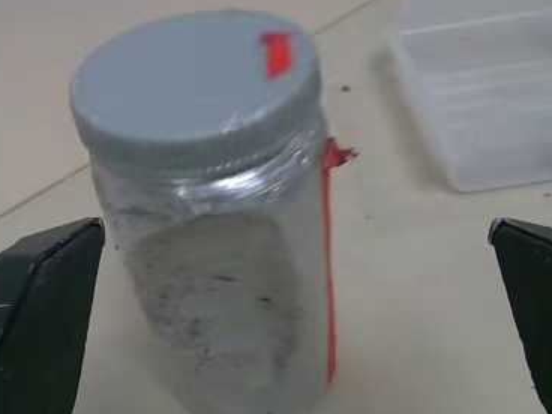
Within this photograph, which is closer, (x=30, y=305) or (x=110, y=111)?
(x=30, y=305)

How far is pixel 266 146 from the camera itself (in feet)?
0.318

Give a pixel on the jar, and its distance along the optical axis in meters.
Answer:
(212, 227), 0.103 meters

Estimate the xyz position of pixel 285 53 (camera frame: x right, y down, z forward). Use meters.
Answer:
(0.002, -0.027, 0.104)

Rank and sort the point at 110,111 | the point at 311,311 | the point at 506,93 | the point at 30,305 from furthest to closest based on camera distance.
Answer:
the point at 506,93 → the point at 311,311 → the point at 110,111 → the point at 30,305

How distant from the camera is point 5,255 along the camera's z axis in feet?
0.253

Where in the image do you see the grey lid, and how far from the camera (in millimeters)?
(197, 86), 100 millimeters

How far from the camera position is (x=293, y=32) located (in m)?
0.108

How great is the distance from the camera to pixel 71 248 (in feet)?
0.292

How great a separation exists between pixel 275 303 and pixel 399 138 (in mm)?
132

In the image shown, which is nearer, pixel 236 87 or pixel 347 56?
pixel 236 87

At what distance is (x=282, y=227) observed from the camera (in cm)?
10.9

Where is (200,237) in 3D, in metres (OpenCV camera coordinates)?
(-0.014, 0.005, 0.105)

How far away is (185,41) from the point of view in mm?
110

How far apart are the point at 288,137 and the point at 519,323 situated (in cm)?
4.8

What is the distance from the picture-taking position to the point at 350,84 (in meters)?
0.264

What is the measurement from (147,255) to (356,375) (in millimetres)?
79

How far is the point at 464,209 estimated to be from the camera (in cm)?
21.0

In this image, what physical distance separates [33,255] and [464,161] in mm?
170
